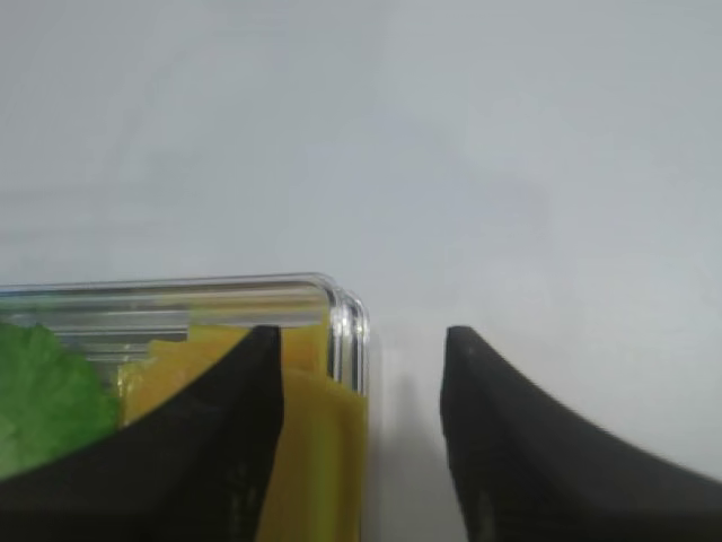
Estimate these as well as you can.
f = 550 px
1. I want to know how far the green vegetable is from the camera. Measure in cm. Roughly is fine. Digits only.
18
